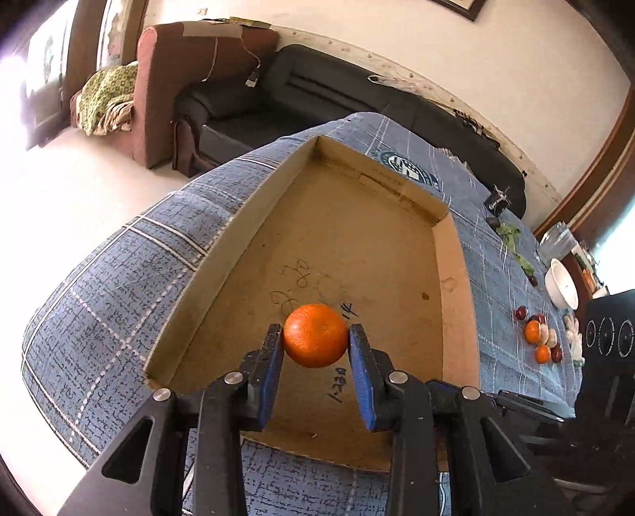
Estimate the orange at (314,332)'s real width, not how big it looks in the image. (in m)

About 0.03 m across.

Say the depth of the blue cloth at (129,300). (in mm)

It's 121 mm away.

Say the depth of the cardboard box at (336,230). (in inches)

It's about 9 in away.

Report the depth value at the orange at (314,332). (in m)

That's 0.11 m.

